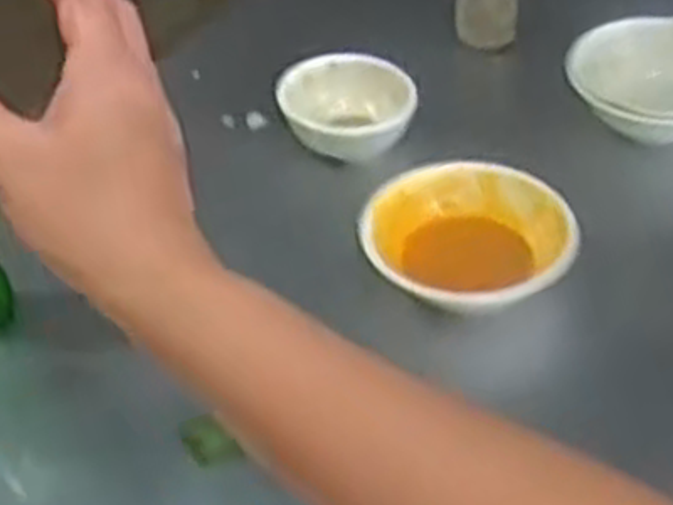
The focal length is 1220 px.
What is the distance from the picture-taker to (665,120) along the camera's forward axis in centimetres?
100.0

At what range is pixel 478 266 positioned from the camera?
0.877 m

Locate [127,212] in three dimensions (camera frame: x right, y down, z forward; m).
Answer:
(-0.068, -0.013, 0.431)

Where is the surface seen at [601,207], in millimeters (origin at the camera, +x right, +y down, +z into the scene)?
(222, -39, 1011)

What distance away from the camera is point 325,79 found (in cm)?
100.9

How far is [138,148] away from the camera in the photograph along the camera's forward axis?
44.5 cm

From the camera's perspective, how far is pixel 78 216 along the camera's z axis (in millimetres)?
432

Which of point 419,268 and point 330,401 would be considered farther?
point 419,268

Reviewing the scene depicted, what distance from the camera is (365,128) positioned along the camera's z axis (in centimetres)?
98.3

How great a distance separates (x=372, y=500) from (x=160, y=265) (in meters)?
0.106

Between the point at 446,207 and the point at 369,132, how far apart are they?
112mm

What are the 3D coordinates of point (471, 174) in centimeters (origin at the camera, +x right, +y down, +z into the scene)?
(10.0, -5.8, 90.0)

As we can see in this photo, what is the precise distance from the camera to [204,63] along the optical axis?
111.3 cm

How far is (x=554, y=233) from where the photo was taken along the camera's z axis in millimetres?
872

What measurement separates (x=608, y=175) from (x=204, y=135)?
329mm

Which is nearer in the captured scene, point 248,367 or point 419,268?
point 248,367

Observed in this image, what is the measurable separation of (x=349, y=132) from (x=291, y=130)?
4.5cm

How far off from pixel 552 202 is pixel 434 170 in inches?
3.65

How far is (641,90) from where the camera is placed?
1.008 meters

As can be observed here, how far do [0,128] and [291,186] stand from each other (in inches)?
20.18
